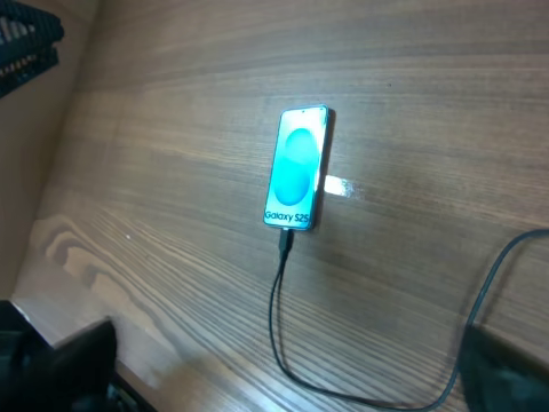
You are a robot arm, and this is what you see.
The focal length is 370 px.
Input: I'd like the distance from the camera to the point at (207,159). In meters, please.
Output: Around 0.542 m.
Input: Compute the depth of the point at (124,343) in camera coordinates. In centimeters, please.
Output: I'd estimate 58.4 cm.
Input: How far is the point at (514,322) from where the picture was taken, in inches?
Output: That's 11.2 in.
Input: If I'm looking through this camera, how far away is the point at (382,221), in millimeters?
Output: It's about 365 mm away.
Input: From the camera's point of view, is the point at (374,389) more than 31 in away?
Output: no
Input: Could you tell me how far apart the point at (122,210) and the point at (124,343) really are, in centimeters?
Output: I get 22.1 cm.
